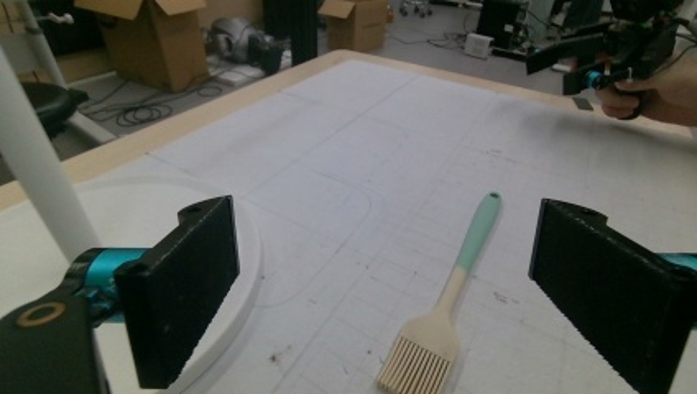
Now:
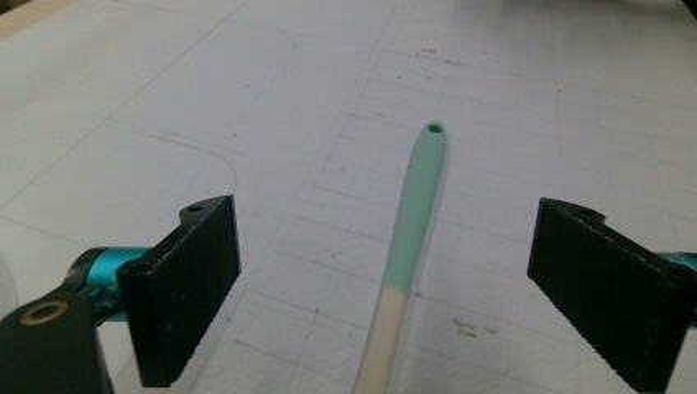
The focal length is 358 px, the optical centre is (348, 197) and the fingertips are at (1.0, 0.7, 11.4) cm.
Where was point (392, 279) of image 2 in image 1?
[460, 263]
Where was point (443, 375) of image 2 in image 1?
[484, 315]
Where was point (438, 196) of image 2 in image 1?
[492, 232]
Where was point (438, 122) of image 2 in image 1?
[497, 192]
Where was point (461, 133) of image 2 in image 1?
[511, 201]
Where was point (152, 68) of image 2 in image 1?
[319, 137]
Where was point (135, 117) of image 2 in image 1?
[311, 162]
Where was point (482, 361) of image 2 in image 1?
[508, 314]
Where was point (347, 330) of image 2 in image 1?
[432, 284]
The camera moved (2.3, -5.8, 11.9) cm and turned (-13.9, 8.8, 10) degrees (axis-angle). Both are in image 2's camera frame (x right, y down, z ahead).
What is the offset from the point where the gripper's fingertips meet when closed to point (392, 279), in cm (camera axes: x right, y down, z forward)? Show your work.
In image 1: (460, 263)
Lens distortion: small
Without the rotation = (460, 263) rotated by (13.9, -8.8, -10) degrees = (403, 160)
Parallax in y = 160 - 279 = -119 px
Pixels from centre = 160 - 197 = -37 px
Depth = (focal length × move down - pixels from centre × move ahead) / parallax = (358 × (-5.8) - (-37) × 11.9) / (-119) = (-2076.4 - (-440.3)) / (-119) = -1636.1 / (-119) = 13.7 cm
Right of the camera = (x - centre x) × depth / focal length = (392 - 348) × 13.7 / 358 = 1.7 cm
Down from the camera = (y - centre y) × depth / focal length = (279 - 197) × 13.7 / 358 = 3.1 cm
From the fingertips = (right, down, depth) - fingertips = (1.7, 3.1, 13.7) - (1.0, 0.7, 11.4) = (0.7, 2.4, 2.3) cm
If I closed now, would that point be between the fingertips? no
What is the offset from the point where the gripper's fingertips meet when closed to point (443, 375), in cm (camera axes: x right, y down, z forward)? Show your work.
In image 1: (484, 315)
Lens distortion: small
Without the rotation = (484, 315) rotated by (13.9, -8.8, -10) degrees = (429, 203)
Parallax in y = 203 - 375 = -172 px
Pixels from centre = 203 - 197 = 6 px
Depth = (focal length × move down - pixels from centre × move ahead) / parallax = (358 × (-5.8) - 6 × 11.9) / (-172) = (-2076.4 - 71.4) / (-172) = -2147.8 / (-172) = 12.5 cm
Right of the camera = (x - centre x) × depth / focal length = (443 - 348) × 12.5 / 358 = 3.3 cm
Down from the camera = (y - centre y) × depth / focal length = (375 - 197) × 12.5 / 358 = 6.2 cm
From the fingertips = (right, down, depth) - fingertips = (3.3, 6.2, 12.5) - (1.0, 0.7, 11.4) = (2.3, 5.5, 1.1) cm
If I closed now, would that point be between the fingertips? no
